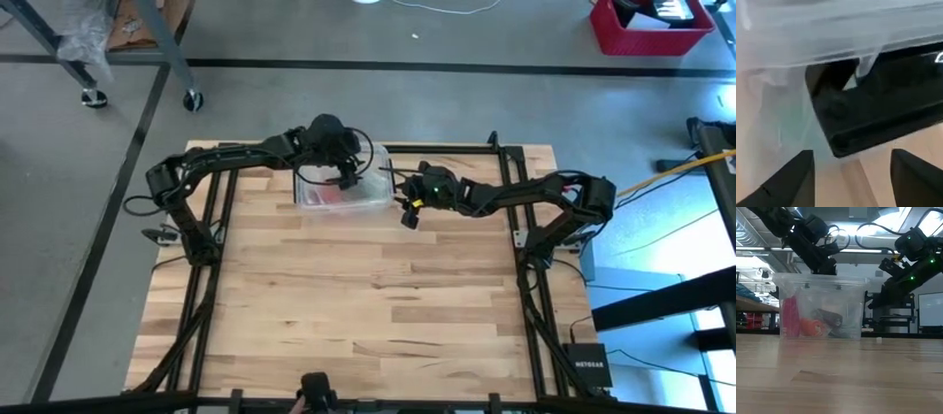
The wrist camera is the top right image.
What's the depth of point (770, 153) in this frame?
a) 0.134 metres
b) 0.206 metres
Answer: b
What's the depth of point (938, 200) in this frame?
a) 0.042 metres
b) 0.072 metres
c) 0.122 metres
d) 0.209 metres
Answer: b
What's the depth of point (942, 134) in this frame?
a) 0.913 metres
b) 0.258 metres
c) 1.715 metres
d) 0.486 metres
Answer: b
